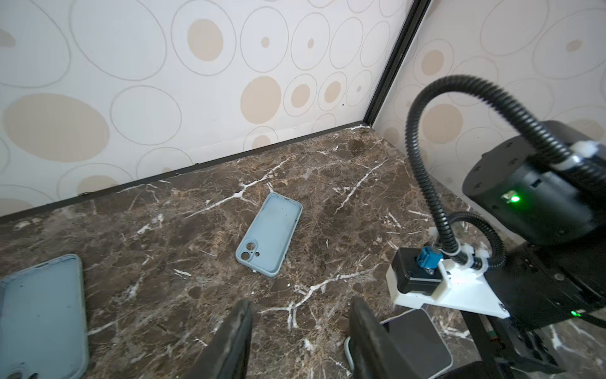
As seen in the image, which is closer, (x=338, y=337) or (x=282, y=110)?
(x=338, y=337)

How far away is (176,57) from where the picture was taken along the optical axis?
344 millimetres

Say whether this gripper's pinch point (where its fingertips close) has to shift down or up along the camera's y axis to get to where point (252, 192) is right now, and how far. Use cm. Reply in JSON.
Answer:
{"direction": "up", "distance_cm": 4.4}

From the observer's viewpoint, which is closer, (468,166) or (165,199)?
(165,199)

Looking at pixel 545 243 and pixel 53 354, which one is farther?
pixel 53 354

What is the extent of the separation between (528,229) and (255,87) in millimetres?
462

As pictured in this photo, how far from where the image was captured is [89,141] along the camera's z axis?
343 mm

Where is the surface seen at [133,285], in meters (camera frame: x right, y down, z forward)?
(-0.228, 0.122, 0.289)

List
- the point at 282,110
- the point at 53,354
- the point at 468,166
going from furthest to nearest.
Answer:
the point at 468,166 > the point at 282,110 > the point at 53,354

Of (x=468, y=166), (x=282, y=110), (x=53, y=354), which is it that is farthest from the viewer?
(x=468, y=166)

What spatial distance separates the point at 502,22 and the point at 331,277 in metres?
0.617

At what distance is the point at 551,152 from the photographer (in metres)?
0.135

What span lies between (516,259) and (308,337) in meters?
0.245

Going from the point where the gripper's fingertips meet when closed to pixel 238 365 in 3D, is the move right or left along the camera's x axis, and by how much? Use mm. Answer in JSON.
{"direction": "left", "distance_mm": 21}

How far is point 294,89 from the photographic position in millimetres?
517

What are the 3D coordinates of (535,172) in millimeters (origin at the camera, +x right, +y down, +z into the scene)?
(161, -10, 145)

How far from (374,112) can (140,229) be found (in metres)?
0.720

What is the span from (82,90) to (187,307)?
32.3 cm

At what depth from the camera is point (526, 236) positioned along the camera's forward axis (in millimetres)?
164

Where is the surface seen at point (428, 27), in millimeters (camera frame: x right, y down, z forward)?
(344, -402, 565)

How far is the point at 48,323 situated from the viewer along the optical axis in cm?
24.5

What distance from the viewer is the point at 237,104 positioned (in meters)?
0.457

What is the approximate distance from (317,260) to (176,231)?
0.782 ft

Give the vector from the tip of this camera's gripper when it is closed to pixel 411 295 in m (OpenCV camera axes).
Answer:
(0.099, 0.037, 0.094)

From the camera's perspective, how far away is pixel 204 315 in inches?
11.13

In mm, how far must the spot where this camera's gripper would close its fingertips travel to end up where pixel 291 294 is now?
248

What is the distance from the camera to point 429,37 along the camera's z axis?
570 mm
